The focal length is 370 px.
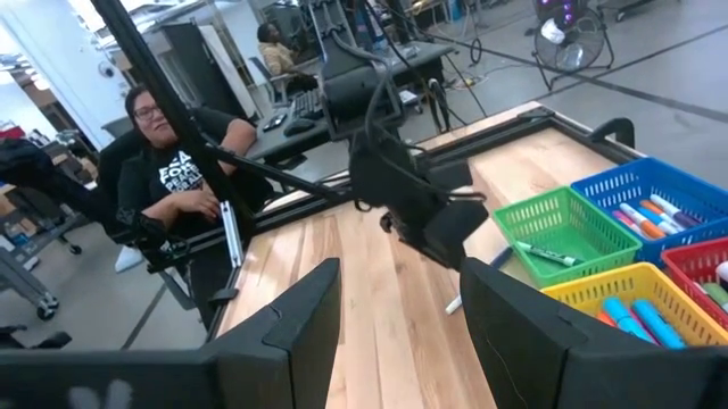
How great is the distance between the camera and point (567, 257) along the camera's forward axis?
0.472m

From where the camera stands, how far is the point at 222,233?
0.891 metres

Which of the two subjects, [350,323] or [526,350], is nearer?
[526,350]

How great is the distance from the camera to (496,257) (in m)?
0.521

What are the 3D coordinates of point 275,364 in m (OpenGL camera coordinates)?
(-0.013, -0.023, -0.053)

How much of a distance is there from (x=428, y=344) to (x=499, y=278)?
38.9cm

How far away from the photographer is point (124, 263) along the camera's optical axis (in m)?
1.123

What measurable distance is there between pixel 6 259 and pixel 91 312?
0.847 m

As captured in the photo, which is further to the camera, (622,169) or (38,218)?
(38,218)

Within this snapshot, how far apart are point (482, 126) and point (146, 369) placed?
936 mm

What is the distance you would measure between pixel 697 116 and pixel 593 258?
2307 mm

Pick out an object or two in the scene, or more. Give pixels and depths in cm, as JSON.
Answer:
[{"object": "person", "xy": [172, 170], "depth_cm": 99.8}]

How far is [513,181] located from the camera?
67.0cm

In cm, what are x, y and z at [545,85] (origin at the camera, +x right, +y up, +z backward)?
(153.4, 102.1, -311.3)

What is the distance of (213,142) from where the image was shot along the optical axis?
768 mm

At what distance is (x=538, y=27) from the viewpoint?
3.134 meters

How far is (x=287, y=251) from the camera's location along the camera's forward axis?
75.3 cm

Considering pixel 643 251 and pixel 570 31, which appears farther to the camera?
pixel 570 31
